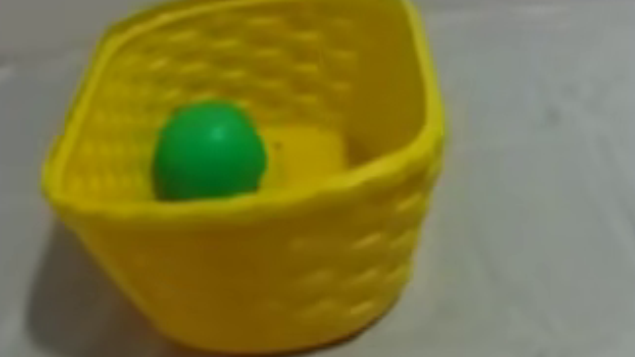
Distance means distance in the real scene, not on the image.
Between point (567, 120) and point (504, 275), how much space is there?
0.561 ft

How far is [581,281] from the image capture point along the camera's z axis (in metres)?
0.403

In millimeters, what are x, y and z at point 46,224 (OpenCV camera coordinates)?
(-186, 29, 497)

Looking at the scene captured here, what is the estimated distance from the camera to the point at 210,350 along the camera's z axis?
1.279ft

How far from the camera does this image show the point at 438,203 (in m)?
0.472

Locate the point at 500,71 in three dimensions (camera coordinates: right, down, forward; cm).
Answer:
(14.7, -8.8, 59.8)

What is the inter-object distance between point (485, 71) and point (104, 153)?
1.038ft

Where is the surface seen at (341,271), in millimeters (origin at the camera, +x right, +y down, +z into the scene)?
(11, 42, 341)

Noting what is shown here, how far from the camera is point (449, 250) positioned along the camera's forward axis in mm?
436

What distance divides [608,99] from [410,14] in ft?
0.698

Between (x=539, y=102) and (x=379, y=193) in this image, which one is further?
(x=539, y=102)

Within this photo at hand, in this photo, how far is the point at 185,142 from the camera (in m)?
0.449

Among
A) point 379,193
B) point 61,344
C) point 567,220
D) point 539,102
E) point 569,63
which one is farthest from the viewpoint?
point 569,63

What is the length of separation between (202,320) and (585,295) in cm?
20.5

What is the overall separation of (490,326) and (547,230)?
0.087m

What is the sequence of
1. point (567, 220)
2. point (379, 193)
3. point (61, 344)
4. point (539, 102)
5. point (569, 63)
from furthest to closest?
point (569, 63) → point (539, 102) → point (567, 220) → point (61, 344) → point (379, 193)

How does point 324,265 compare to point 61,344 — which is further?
point 61,344

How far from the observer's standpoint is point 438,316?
0.396 meters

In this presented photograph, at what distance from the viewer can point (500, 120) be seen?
53.9 cm

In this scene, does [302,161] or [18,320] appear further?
[302,161]

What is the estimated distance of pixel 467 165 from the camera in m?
0.501

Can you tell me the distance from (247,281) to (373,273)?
0.202ft

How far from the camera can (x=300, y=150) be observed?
20.57 inches
